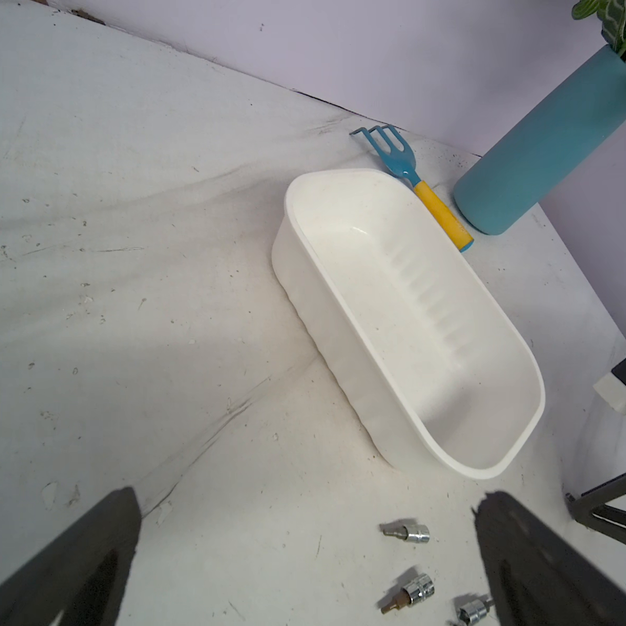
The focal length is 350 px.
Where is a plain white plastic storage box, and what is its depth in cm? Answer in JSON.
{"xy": [421, 344], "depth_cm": 34.5}
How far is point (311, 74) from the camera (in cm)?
45.9
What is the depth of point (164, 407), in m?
0.22
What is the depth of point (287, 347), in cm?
27.8
